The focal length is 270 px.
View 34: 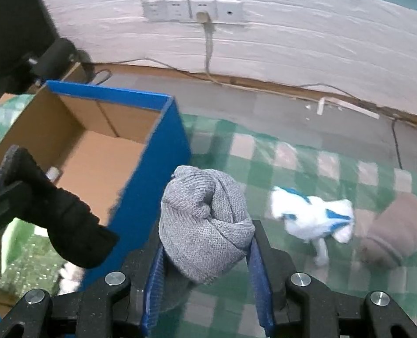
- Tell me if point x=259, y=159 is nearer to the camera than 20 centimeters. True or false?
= false
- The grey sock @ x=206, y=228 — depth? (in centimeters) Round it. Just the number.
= 10
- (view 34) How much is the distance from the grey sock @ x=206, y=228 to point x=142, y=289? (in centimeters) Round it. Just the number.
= 3
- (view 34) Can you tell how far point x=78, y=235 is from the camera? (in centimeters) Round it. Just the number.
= 16
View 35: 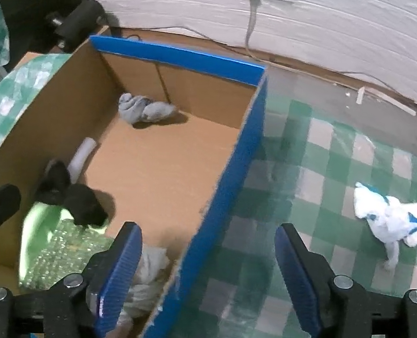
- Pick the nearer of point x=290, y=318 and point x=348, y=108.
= point x=290, y=318
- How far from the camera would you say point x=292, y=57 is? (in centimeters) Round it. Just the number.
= 83
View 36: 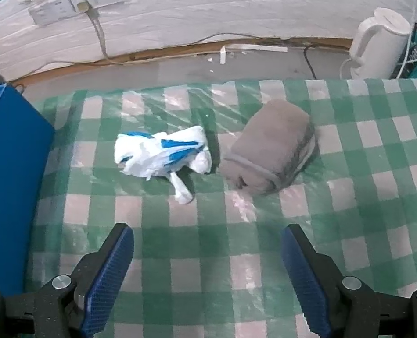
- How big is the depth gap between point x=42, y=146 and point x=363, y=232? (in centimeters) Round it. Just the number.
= 6
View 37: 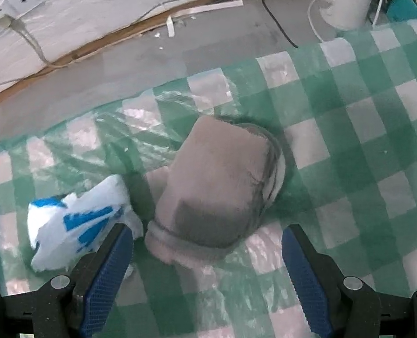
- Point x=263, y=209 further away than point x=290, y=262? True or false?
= true
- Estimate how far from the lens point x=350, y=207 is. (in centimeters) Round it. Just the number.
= 19
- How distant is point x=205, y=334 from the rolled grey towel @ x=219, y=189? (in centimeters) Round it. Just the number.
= 13
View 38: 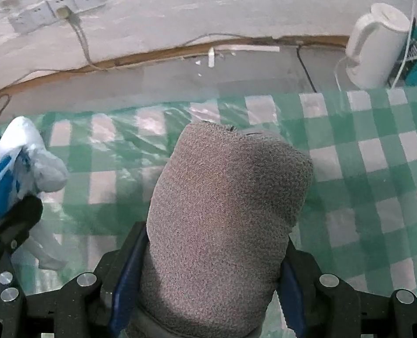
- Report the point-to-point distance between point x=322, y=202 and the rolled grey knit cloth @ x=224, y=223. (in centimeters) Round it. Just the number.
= 20
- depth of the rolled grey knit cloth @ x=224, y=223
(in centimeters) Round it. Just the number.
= 9
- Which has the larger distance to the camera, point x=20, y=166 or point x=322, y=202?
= point x=322, y=202
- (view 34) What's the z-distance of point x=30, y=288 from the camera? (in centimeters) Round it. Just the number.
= 27
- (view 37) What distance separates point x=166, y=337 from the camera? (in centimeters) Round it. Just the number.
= 19
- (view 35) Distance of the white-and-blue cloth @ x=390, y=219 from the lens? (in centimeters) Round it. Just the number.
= 21
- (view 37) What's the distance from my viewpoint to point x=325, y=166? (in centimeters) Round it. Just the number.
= 20
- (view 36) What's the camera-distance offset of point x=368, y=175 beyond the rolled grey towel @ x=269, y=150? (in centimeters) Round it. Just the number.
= 4
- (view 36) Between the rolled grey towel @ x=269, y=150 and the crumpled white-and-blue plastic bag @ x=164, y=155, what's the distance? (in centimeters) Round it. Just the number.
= 10
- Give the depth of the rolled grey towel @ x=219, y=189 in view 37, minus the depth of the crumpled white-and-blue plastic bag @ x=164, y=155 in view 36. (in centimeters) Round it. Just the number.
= -11
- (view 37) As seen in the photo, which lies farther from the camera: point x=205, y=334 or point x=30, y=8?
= point x=30, y=8
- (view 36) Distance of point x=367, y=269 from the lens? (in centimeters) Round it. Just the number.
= 24
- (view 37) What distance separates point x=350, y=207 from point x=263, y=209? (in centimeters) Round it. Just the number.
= 8
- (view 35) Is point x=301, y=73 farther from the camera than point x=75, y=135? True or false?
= true
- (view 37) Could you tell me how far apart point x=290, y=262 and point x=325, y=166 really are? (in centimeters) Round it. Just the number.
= 12
